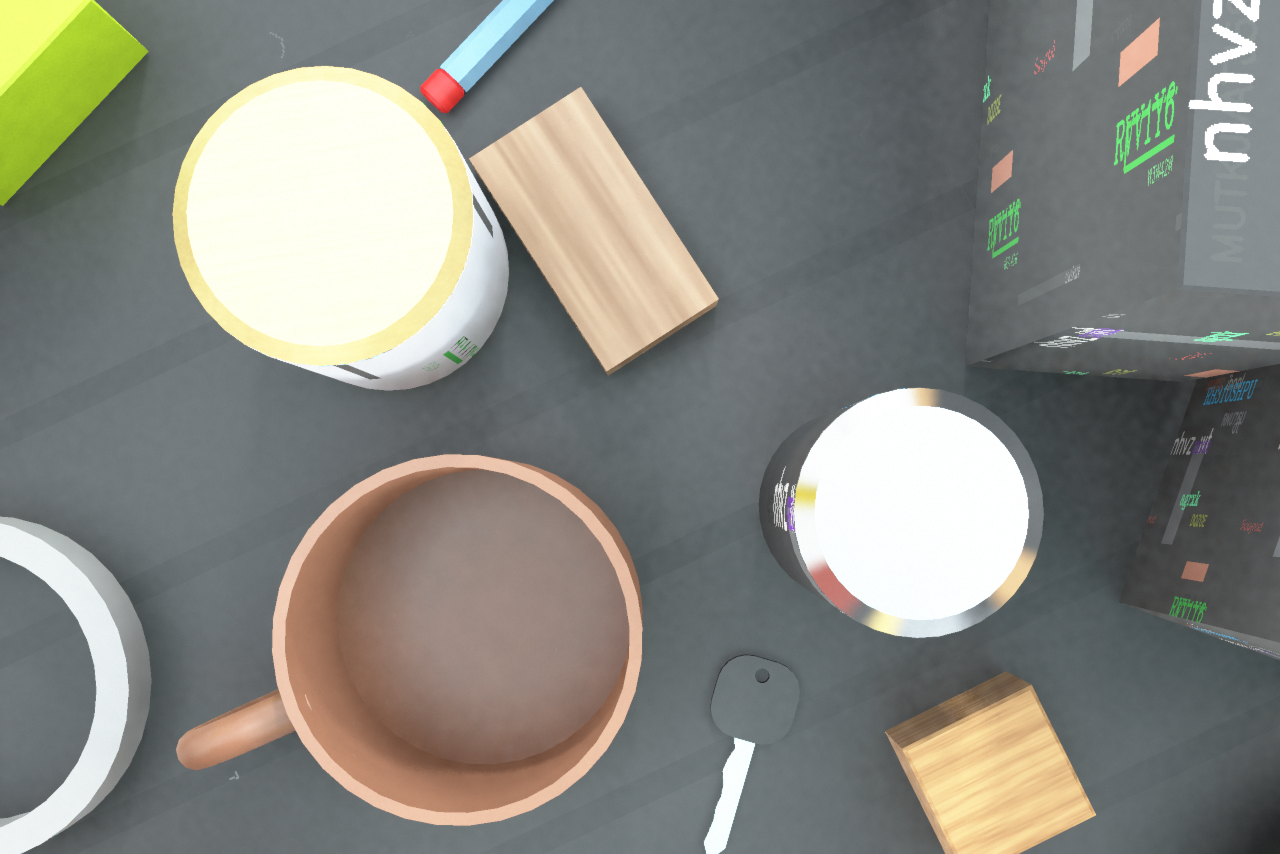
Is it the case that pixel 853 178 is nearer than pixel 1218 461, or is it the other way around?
pixel 1218 461

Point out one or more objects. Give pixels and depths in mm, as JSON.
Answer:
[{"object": "key", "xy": [748, 725], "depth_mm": 539}, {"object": "mug", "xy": [449, 642], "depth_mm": 539}]

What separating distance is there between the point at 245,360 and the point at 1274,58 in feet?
1.017

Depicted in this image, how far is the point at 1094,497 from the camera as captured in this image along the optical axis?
54.4 centimetres

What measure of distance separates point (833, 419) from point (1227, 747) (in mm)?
194

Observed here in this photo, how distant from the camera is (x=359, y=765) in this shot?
0.475 m

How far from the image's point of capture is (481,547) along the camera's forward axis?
540mm

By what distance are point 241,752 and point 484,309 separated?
0.126 m

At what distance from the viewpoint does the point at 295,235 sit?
42.4 centimetres

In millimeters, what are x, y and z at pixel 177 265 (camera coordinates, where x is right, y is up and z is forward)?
(-129, 45, 546)

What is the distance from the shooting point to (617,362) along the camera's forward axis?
1.719ft

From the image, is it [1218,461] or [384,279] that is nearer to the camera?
[384,279]

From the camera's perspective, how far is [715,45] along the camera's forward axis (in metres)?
0.548

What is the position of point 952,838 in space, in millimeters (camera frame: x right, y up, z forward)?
(81, -106, 504)

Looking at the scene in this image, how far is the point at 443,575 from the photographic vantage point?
0.539 metres

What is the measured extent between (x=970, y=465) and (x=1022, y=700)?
0.385 feet

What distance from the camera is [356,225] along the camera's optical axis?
0.424 metres

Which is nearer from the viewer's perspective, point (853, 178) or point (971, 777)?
point (971, 777)
